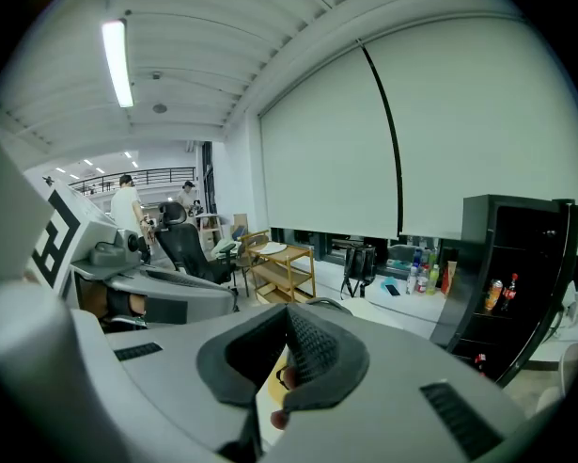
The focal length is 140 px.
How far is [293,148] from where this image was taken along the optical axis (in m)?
1.48

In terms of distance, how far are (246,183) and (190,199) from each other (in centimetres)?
158.1

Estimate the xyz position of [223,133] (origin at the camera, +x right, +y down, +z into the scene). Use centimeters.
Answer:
(-134.0, -200.4, 242.1)

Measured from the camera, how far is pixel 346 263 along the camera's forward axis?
1.14m

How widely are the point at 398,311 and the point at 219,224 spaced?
301.0 centimetres

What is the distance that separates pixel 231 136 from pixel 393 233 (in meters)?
2.88

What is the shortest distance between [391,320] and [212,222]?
314.2cm

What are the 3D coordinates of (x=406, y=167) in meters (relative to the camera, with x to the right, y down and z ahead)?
(0.786, -0.426, 0.749)

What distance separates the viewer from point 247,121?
176.0cm

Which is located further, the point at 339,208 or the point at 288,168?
the point at 288,168

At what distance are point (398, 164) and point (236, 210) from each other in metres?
2.45

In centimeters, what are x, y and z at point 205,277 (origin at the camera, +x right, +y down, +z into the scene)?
(-71.4, 38.9, 108.6)

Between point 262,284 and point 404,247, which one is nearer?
point 404,247

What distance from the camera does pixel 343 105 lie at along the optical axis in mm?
950

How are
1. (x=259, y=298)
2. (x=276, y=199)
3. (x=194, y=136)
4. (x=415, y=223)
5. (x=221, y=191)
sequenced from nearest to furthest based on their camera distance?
(x=415, y=223) < (x=259, y=298) < (x=276, y=199) < (x=194, y=136) < (x=221, y=191)

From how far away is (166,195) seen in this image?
5.28 meters

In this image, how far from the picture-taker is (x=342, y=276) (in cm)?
118.2

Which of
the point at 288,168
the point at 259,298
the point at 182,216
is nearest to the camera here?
the point at 182,216

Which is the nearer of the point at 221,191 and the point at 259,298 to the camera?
the point at 259,298

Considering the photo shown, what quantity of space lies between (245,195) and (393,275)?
2112 mm

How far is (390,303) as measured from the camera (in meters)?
0.79

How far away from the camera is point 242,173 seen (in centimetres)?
211.8

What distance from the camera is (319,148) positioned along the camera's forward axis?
123.9cm
